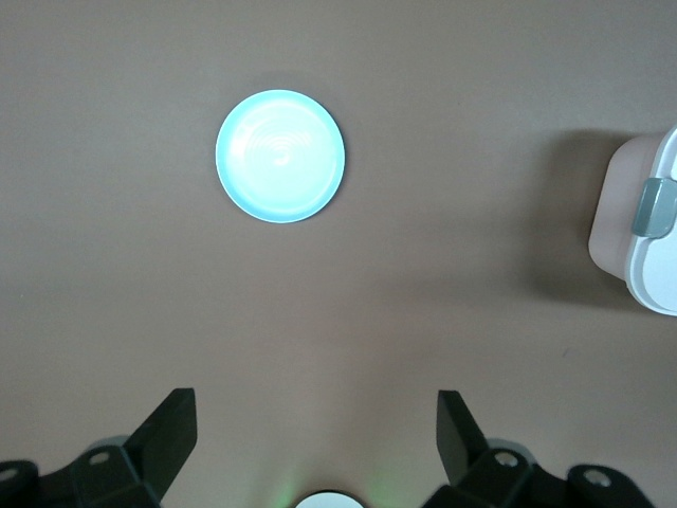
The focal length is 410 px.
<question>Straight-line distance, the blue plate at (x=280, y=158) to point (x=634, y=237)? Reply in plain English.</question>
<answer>In the real scene, the blue plate at (x=280, y=158) and point (x=634, y=237) are separated by 45.9 centimeters, point to point.</answer>
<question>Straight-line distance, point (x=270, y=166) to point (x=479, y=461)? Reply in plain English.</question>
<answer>In the real scene, point (x=270, y=166) and point (x=479, y=461) are separated by 54.2 centimeters, point to point.</answer>
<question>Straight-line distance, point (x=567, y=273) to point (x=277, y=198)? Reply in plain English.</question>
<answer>In the real scene, point (x=567, y=273) and point (x=277, y=198) are separated by 45.5 centimeters, point to point.</answer>
